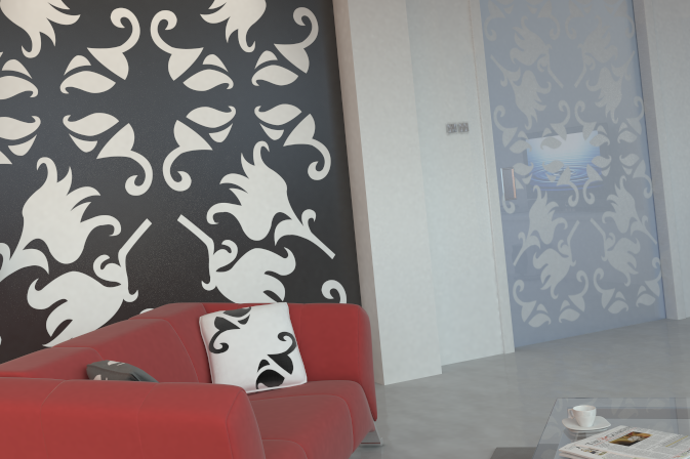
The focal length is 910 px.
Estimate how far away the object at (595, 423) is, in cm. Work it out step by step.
Endpoints: (562, 423), (610, 423)
Real size ≈ 16.9 cm
Size in pixels = 610 - 562 = 48 px
Depth = focal length * real size / size in pixels = 910 * 16.9 / 48 = 320.4 cm
